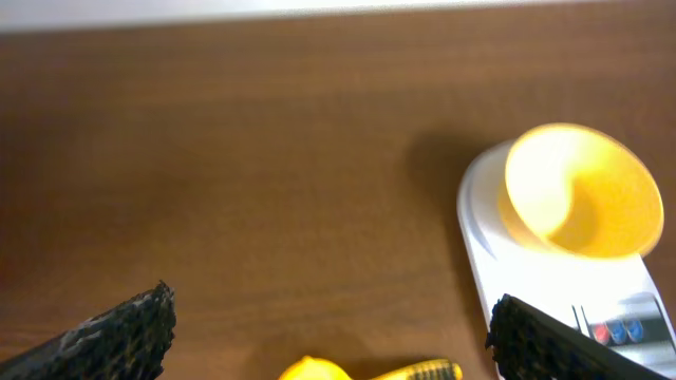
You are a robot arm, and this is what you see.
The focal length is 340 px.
Prompt: Report the depth value at the red button.
Response: 28.4 cm

Prompt: Does reaching the red button mean moving the hand left or right?
Response: Right

Prompt: What up/down adjustment of the end effector, in its own frame, centers it on the red button?
Response: 15.9 cm down

Prompt: I'm aiming for the smooth rounded yellow scoop @ column 581, row 201: left or right from here?
Response: Right

Prompt: Are my finger tips less than 20 cm off from the scale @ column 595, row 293? Reply YES or NO.
Response: NO

Prompt: How far does the hand need to go straight ahead to be even with the smooth rounded yellow scoop @ column 581, row 201?
Response: 20.9 cm

